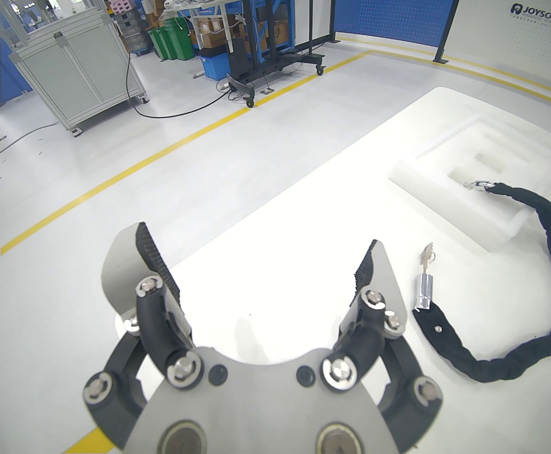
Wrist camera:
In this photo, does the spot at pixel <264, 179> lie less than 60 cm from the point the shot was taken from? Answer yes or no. No.
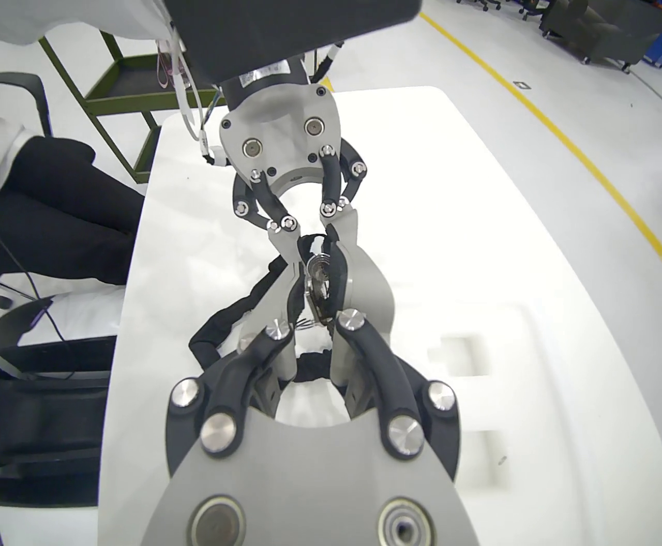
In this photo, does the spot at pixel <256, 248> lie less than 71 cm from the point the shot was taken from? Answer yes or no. Yes.
